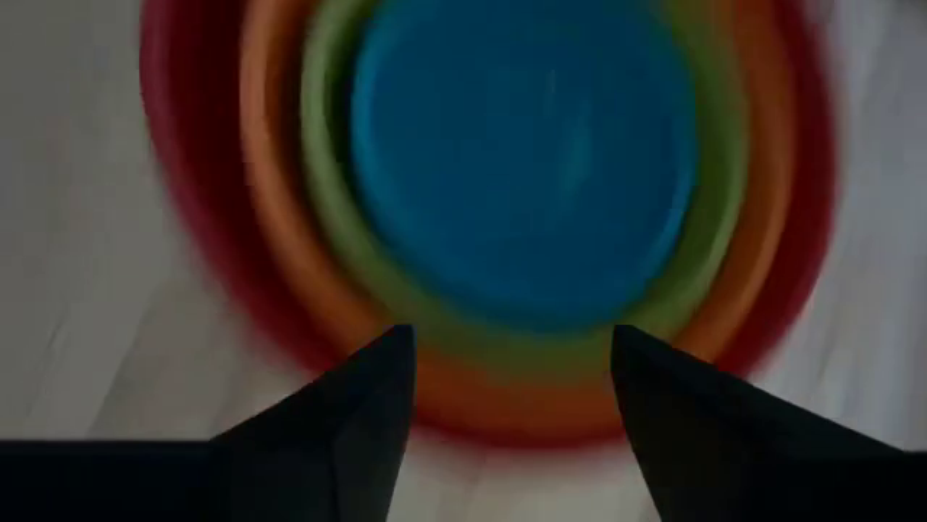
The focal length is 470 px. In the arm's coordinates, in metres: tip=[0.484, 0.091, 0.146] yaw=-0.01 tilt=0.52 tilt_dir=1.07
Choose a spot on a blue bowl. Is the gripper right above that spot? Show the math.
Blue bowl: pixel (522, 161)
Spot straight below the gripper: (451, 330)
Offset right in the image ≈ 0.031 m
Offset up in the image ≈ 0.068 m
Image right, in the arm's axes = (cos(yaw), sin(yaw)) = (cos(-0.01), sin(-0.01)) = (1.000, -0.010)
Image up, in the arm's axes = (-sin(yaw), cos(yaw)) = (0.010, 1.000)
Move = offset right × image right + offset up × image up = 0.031 × (1.000, -0.010) + 0.068 × (0.010, 1.000) = (0.032, 0.068) m
Goal = tip + move = (0.484, 0.091) + (0.032, 0.068) = (0.516, 0.159) m
Length of the move = √(0.032² + 0.068²) = 0.075 m
Lined up (within 0.02 m)? 0.075 ≥ 0.02, so no
